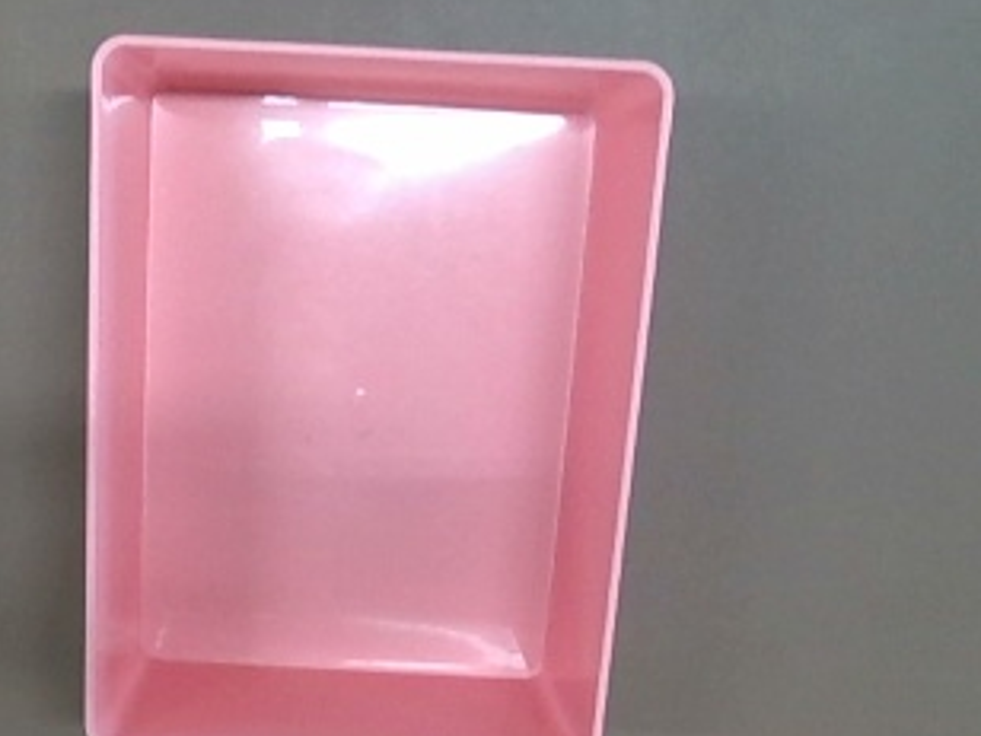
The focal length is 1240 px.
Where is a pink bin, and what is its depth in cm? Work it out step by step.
Position in the image: (122, 403)
Edge pixels: (91, 394), (634, 422)
Apparent size = sqrt((634 - 91)^2 + (422 - 394)^2) = 544 px
Real size: about 24.5 cm
Distance = focal length * real size / apparent size = 1240 * 24.5 / 544 = 55.8 cm
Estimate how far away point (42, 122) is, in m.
0.608
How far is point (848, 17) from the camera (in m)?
0.584
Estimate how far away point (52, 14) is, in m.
0.595
